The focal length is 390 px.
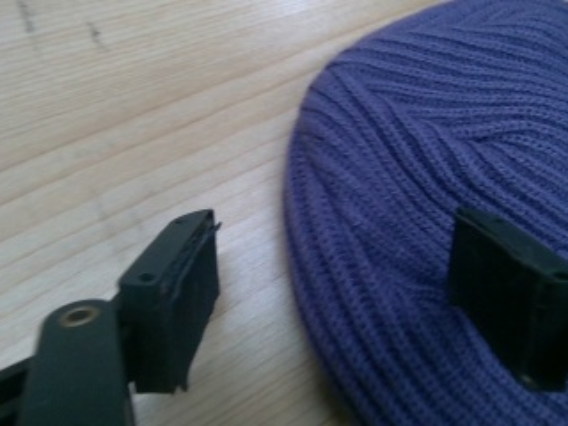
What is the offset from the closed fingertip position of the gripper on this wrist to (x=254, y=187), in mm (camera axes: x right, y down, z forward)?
(-23, -16, 21)

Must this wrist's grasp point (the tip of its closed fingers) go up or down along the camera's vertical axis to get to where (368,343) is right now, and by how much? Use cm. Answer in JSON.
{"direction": "down", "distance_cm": 2.3}

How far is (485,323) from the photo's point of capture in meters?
0.08

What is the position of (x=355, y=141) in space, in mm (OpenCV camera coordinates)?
(22, -22, 118)

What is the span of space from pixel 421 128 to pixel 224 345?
8.9cm

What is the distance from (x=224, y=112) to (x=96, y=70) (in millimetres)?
51

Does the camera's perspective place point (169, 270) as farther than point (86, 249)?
No

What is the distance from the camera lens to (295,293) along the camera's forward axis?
117mm

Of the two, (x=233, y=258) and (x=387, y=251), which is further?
(x=233, y=258)

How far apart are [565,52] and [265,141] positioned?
123 mm

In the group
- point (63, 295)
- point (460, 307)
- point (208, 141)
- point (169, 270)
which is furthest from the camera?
point (208, 141)

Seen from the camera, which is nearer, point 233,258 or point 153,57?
point 233,258

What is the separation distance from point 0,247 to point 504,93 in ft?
0.56

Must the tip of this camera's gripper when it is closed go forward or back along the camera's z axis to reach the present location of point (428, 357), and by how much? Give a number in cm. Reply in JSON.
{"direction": "back", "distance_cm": 2.4}

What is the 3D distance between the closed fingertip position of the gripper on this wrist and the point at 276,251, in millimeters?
21

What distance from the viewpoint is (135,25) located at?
0.505ft

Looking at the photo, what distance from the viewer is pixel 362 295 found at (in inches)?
3.72

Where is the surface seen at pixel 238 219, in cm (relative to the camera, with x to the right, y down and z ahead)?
(-1.5, 0.2, 12.9)

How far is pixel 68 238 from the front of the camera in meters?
0.12

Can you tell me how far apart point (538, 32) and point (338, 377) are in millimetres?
151

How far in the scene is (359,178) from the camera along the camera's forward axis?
0.11 metres

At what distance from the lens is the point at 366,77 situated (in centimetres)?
13.4

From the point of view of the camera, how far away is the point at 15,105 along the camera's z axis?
0.449 ft

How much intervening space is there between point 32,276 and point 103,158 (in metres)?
0.04

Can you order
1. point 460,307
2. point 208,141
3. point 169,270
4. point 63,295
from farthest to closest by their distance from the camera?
point 208,141, point 63,295, point 460,307, point 169,270

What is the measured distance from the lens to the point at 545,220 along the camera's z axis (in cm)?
10.8

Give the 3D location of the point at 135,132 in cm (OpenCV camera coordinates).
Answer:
(-5.2, -2.9, 13.7)
